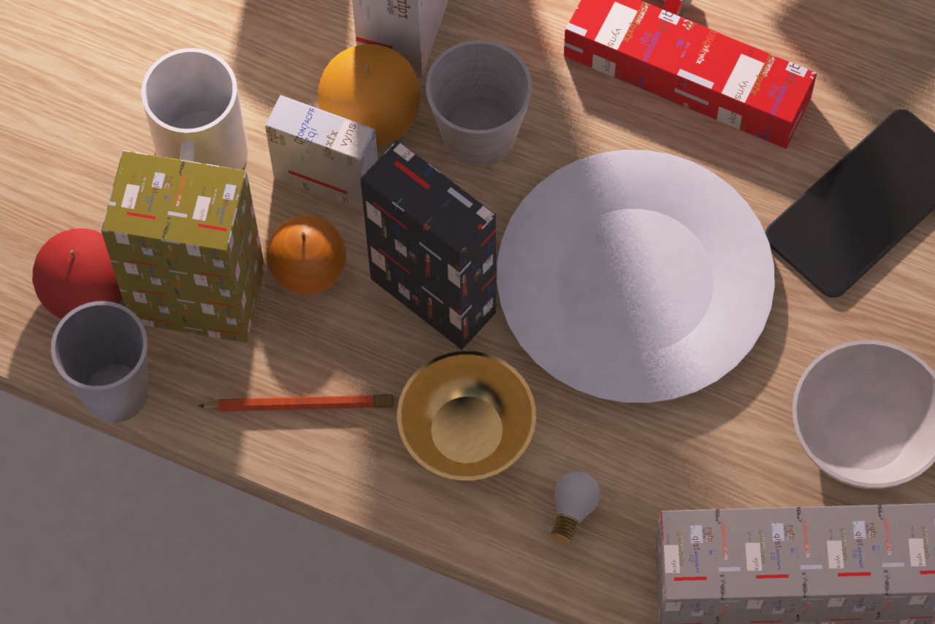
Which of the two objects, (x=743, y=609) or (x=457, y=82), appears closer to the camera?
(x=743, y=609)

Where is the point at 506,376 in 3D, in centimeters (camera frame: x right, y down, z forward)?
(2.9, 4.7, 194.1)

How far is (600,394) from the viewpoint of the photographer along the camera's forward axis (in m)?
1.945

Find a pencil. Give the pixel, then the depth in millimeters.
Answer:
[301, 402], 1951 millimeters

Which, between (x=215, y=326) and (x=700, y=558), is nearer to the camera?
(x=700, y=558)

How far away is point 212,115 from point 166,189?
8.44 inches

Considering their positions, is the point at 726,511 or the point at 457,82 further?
the point at 457,82

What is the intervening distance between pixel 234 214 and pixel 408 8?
0.783ft

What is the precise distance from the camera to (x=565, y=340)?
6.460 feet

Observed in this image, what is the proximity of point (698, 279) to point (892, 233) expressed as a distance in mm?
152

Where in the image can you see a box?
(185, 245)

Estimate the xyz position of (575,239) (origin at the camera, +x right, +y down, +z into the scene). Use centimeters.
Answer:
(8.2, -5.5, 200.8)

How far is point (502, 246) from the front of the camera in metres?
1.994

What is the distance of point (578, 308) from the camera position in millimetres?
1985

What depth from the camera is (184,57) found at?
197.5 cm

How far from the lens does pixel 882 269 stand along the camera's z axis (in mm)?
2000

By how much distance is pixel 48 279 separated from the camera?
1.940 m

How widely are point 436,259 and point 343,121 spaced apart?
15.7 centimetres

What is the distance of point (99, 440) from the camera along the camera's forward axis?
2.721m
